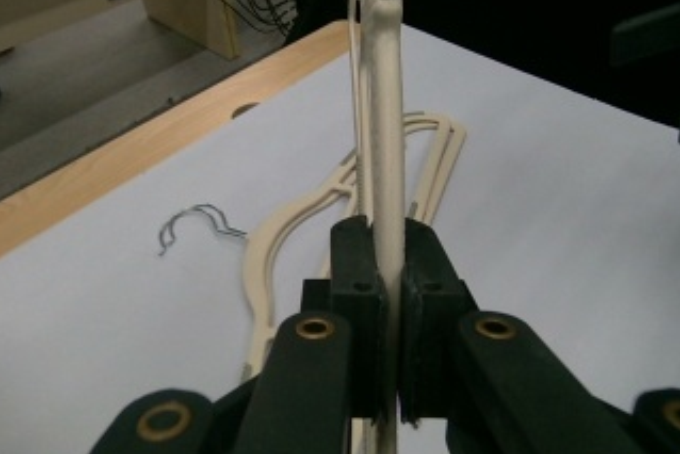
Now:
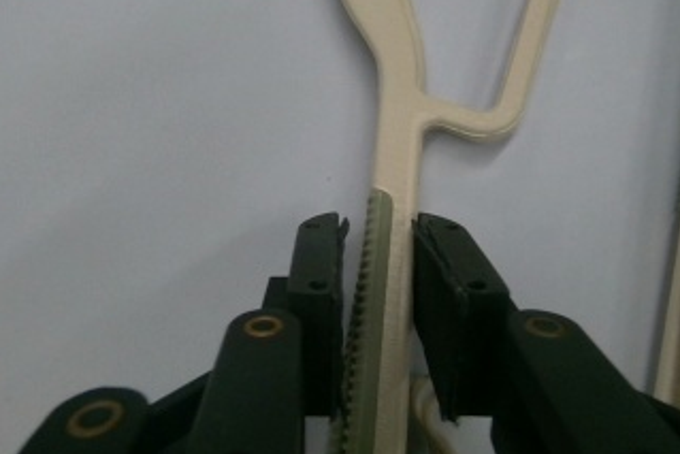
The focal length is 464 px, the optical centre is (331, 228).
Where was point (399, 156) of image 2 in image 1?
[255, 348]
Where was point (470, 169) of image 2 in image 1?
hidden
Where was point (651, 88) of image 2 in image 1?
hidden
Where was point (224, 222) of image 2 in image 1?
[191, 375]
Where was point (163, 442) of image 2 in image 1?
on the gripper
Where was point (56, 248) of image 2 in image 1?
[130, 386]
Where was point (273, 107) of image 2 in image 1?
[214, 331]
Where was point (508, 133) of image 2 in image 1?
hidden
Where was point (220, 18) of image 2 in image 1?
[198, 295]
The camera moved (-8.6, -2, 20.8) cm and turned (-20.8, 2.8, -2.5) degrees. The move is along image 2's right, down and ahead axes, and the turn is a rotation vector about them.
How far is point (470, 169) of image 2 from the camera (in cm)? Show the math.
Match in image 1: hidden, so can't triangulate
Depth ~ 12.1 cm
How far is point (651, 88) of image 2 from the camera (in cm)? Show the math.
Match in image 1: hidden, so can't triangulate
Depth ~ 13.1 cm
